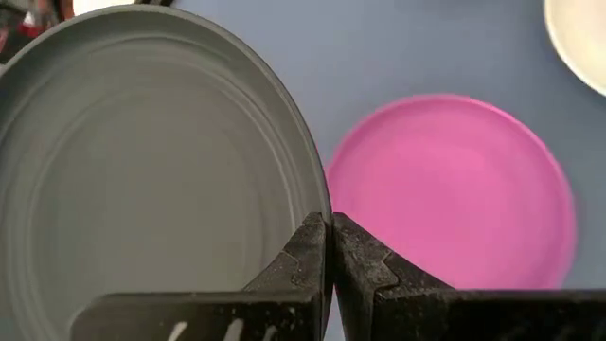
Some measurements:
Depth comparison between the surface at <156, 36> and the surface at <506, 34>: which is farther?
The surface at <506, 34>.
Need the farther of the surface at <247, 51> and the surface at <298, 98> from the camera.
The surface at <298, 98>.
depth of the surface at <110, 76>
13.2 cm.
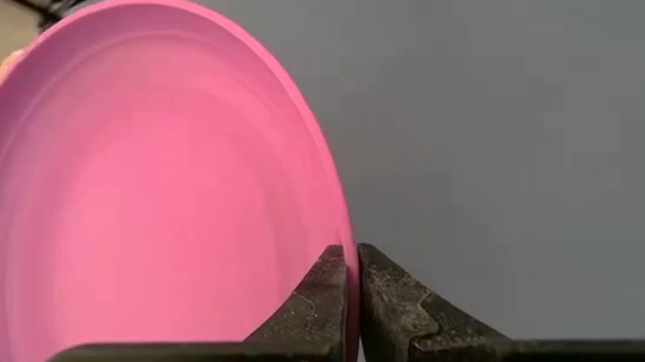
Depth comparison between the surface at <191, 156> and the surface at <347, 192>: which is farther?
The surface at <347, 192>.
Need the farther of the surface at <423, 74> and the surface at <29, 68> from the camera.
The surface at <423, 74>.
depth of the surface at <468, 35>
22.8 cm.
